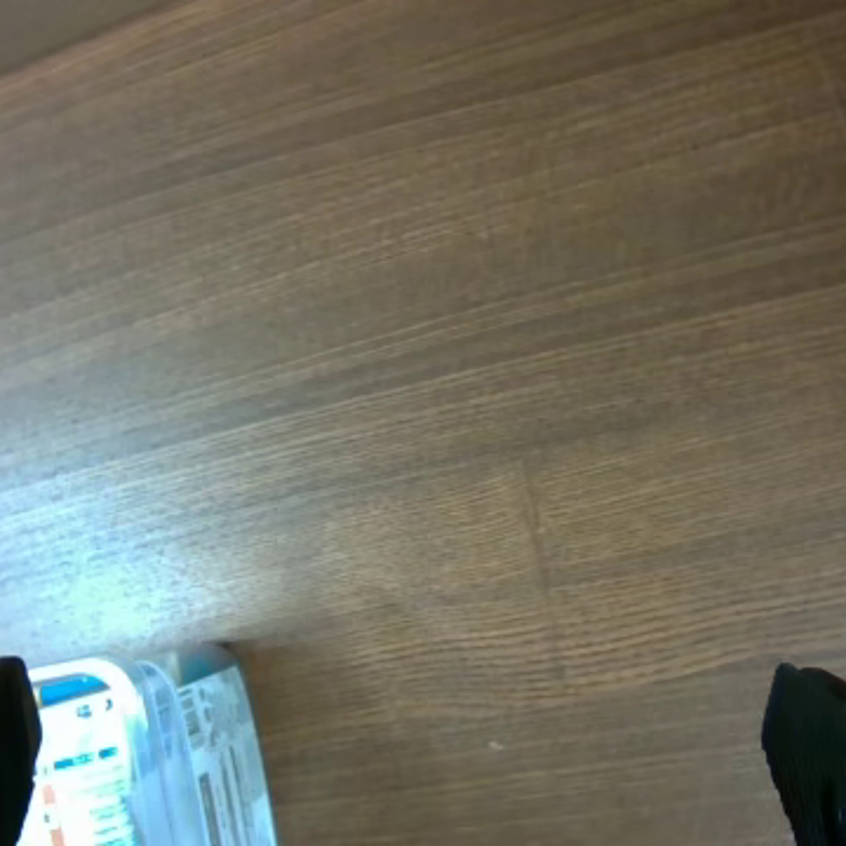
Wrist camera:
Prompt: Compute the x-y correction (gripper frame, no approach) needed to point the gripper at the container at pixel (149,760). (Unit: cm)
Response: 9.8 to the left and 15.2 down

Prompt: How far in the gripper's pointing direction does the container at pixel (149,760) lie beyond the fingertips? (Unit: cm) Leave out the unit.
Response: 12.3

